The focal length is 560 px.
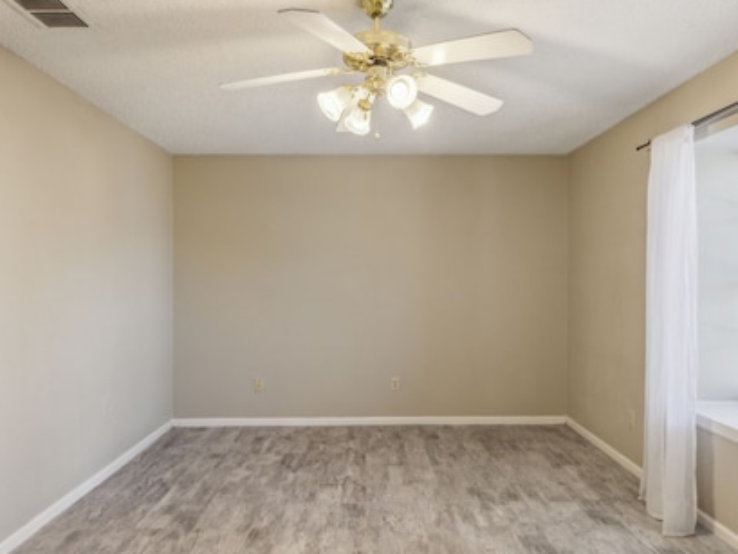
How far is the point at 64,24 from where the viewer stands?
2.55m

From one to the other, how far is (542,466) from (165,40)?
11.9 ft

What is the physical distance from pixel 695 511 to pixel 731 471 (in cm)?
31

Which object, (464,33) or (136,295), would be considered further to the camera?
(136,295)

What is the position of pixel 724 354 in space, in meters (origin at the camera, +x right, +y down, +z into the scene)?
(2.19, 0.48, 3.42)

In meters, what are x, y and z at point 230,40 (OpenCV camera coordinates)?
(-0.66, -1.12, 2.66)

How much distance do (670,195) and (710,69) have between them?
69 cm

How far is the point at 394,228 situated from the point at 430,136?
1.02 metres

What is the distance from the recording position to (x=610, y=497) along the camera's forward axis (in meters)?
3.50

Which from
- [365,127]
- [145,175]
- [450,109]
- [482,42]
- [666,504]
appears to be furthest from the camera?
[145,175]

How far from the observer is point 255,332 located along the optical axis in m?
5.24

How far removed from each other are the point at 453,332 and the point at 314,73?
11.4 ft

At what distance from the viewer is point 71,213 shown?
3.44 meters

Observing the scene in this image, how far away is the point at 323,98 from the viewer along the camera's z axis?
7.61 feet

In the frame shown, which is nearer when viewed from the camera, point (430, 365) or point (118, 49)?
point (118, 49)

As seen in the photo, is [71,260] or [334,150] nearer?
[71,260]

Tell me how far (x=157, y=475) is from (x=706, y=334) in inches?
147

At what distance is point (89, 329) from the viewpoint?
12.0 ft

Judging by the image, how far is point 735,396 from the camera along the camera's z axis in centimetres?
343

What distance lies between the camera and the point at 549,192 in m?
5.24

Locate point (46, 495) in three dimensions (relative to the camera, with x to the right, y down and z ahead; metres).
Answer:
(-1.81, 1.23, 3.18)

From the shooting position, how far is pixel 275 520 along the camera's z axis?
3198mm

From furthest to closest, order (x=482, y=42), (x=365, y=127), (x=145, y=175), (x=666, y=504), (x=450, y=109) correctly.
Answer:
(x=145, y=175)
(x=450, y=109)
(x=666, y=504)
(x=365, y=127)
(x=482, y=42)
